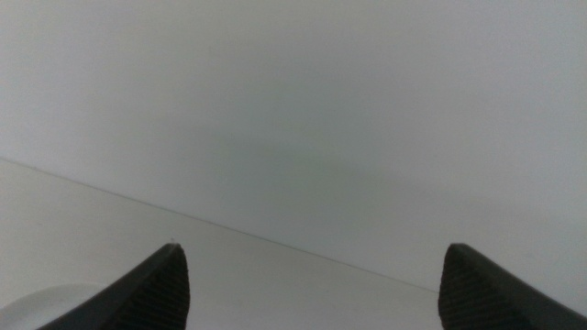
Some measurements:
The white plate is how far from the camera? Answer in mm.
487 millimetres.
